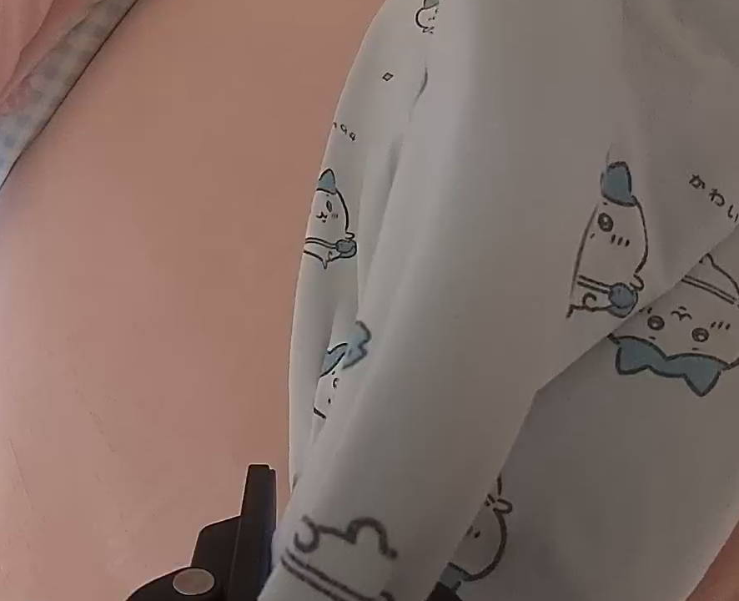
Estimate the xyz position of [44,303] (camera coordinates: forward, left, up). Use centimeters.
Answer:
(35.6, 26.1, 0.2)

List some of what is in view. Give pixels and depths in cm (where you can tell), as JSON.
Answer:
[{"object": "white pyjama garment", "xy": [583, 191]}, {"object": "pink bed sheet", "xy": [143, 234], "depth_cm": 30.0}]

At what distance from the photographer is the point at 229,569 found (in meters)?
0.078

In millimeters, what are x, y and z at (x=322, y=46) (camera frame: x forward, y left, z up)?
(267, 22, 145)

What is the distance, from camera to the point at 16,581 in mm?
271

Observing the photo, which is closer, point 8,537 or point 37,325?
point 8,537

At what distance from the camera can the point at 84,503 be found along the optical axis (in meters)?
0.252

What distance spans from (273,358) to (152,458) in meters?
0.089

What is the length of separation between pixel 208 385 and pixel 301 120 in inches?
5.56

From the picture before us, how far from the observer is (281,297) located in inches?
8.69

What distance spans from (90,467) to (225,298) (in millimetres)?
137

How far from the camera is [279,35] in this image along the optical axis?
296mm

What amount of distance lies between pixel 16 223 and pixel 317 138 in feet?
1.379

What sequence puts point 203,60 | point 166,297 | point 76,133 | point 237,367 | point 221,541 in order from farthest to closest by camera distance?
1. point 76,133
2. point 203,60
3. point 166,297
4. point 237,367
5. point 221,541

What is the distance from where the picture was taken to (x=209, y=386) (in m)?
0.227

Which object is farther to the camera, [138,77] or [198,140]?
[138,77]

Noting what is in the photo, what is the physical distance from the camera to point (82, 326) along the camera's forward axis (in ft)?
1.015

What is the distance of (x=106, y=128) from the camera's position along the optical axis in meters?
0.398
